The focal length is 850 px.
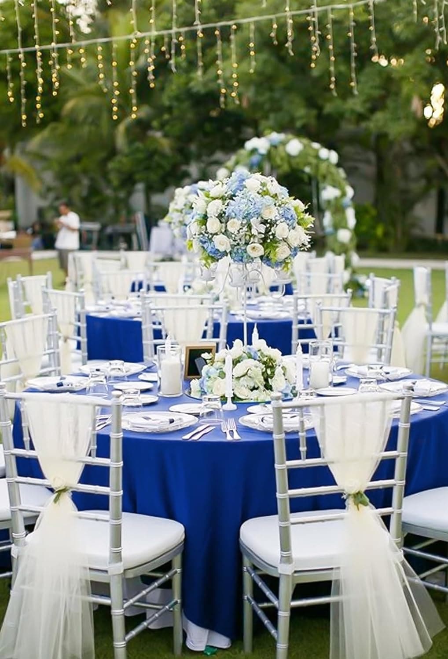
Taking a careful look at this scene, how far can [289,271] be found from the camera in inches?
151

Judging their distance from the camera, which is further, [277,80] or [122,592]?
[277,80]

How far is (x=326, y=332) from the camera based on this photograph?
6.37 m

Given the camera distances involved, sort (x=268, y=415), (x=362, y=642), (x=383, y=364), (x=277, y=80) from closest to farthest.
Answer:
(x=362, y=642) < (x=268, y=415) < (x=383, y=364) < (x=277, y=80)

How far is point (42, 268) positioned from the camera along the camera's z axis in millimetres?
18141

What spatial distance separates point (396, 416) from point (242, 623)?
998 mm

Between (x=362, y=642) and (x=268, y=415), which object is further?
(x=268, y=415)

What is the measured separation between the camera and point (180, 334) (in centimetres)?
538

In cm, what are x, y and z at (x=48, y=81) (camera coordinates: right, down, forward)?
(-464, -658, 2256)

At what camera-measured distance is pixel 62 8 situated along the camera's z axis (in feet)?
42.3

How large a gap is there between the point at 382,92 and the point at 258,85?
284 centimetres

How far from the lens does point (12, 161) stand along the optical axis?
20.5m

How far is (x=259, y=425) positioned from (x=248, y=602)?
648 millimetres

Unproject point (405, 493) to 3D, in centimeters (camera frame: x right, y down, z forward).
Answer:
(73, 67, 345)

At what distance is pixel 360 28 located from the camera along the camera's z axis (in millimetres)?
17266

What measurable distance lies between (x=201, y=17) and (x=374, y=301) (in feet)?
41.2

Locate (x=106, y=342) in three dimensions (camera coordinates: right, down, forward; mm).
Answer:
(-892, 98, 6465)

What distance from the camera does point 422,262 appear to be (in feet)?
63.0

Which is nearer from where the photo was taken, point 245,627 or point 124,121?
point 245,627

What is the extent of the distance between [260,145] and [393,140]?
31.3ft

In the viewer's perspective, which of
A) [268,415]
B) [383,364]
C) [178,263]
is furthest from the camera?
[178,263]

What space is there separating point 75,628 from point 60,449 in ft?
1.96

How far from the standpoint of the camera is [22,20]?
19.1m
